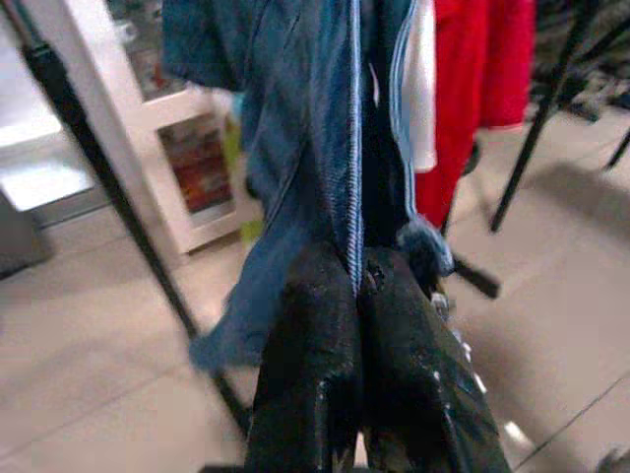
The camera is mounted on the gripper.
sensor-to-point at [231, 148] distance: 88 cm
the point at [594, 390] distance from the point at [123, 393]: 102 cm
the point at [372, 393] camera distance: 6 cm
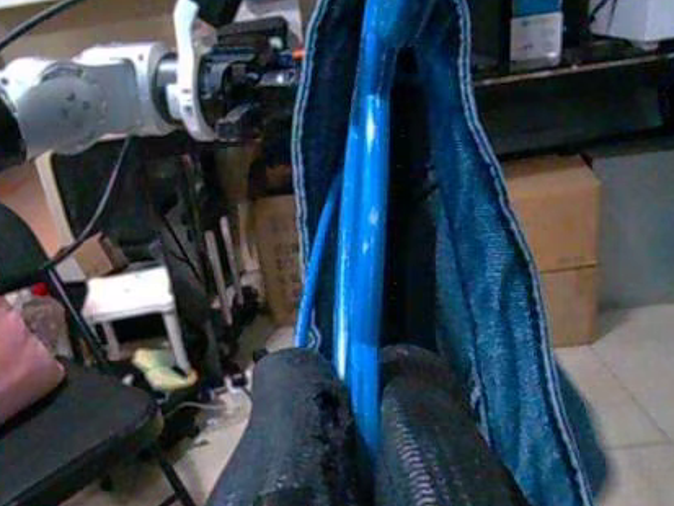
sensor-to-point at [320, 485] distance: 6 cm
the point at [26, 119] distance from the point at [320, 485]: 38 cm
the point at [498, 493] camera distance: 6 cm
